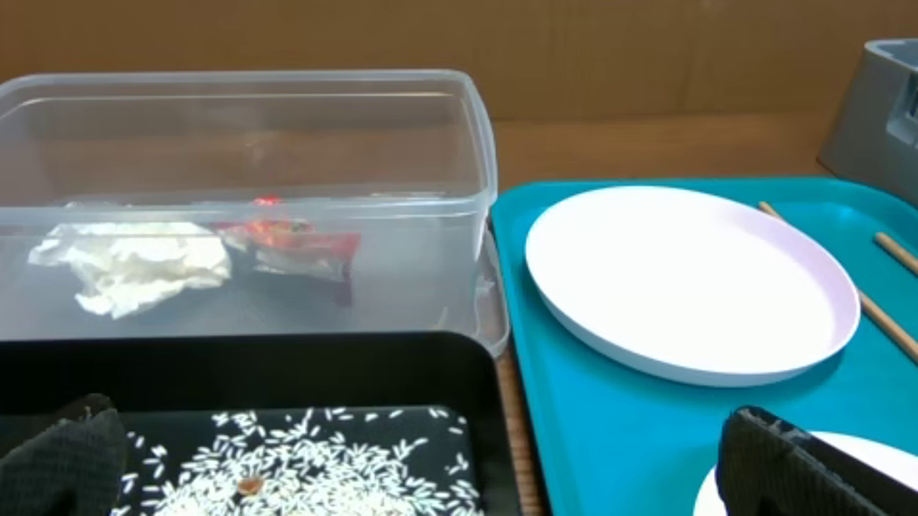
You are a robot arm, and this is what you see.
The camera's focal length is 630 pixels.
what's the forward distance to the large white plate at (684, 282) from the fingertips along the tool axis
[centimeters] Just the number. 25.4
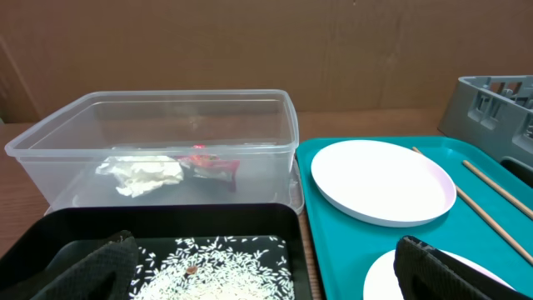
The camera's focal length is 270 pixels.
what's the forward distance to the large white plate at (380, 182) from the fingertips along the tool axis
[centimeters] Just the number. 25.5
